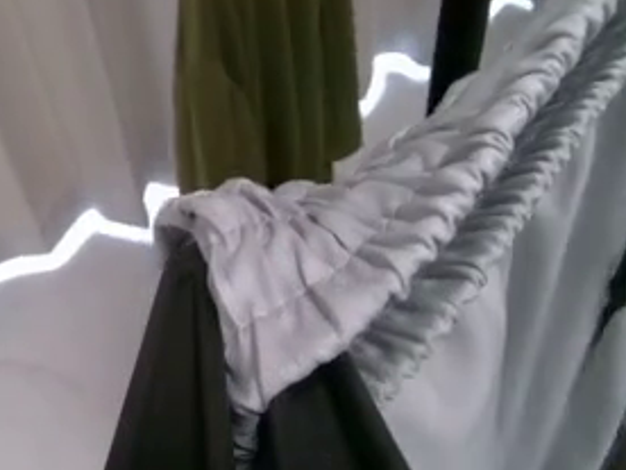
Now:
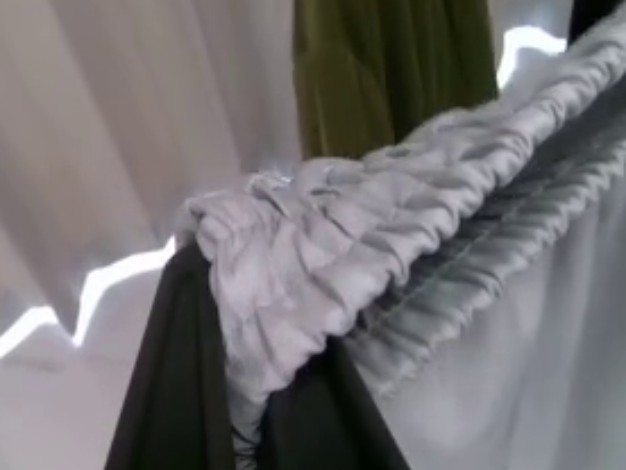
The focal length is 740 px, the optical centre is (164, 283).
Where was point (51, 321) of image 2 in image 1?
out of view
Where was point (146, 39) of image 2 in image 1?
[40, 42]
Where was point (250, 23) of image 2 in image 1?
[143, 33]
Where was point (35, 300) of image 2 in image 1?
out of view
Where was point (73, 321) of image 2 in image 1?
out of view
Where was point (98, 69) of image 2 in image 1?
out of view
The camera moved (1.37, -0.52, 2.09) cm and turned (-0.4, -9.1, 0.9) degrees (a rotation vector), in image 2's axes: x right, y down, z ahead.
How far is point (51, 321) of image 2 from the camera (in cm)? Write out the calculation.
Match in image 1: out of view, so can't triangulate
Estimated depth ≈ 139.5 cm
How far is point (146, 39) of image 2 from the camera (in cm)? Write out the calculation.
Match in image 1: (40, 42)
Lens distortion: small
With the camera's turn undone = (40, 42) rotated by (0.4, 9.1, -0.9) degrees = (155, 41)
Disparity in x = 155 - 146 = 9 px, too small to triangulate
Estimated depth ≈ 117.1 cm
